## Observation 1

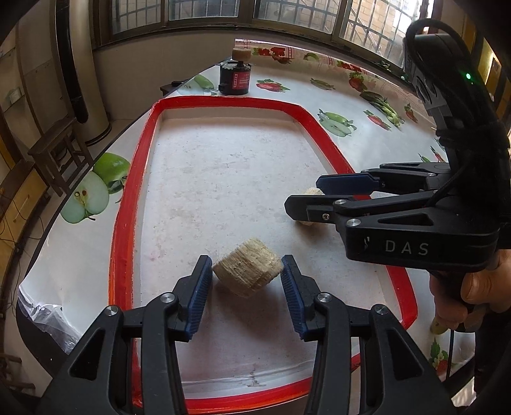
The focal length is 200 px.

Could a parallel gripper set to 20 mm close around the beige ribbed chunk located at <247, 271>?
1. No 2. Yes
1
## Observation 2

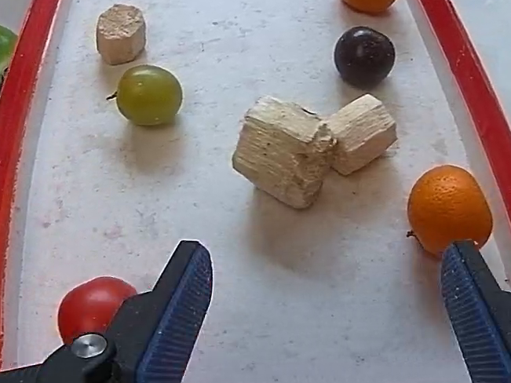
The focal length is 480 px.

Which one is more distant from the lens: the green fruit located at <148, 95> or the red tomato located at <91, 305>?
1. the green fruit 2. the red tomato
1
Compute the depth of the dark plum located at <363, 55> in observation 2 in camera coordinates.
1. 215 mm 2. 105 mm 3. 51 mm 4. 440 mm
1
